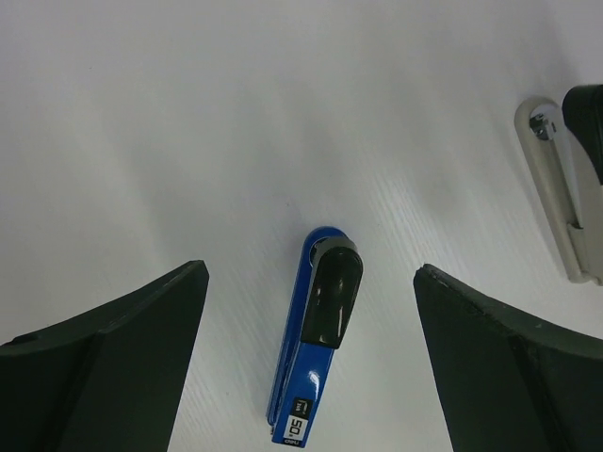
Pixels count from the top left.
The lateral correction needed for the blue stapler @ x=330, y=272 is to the right.
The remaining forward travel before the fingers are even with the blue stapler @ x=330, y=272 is 0.037 m.
